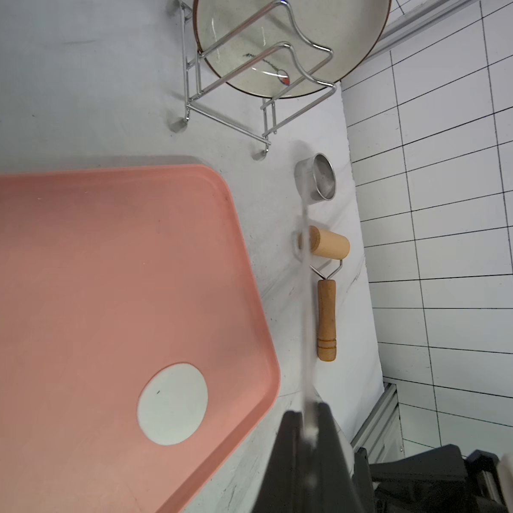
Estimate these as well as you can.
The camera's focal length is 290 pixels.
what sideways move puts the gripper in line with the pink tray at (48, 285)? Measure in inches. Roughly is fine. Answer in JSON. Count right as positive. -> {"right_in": -7}
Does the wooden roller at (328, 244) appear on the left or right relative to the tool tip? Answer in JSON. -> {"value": "right"}
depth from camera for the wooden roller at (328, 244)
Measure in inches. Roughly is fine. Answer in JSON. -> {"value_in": 17}
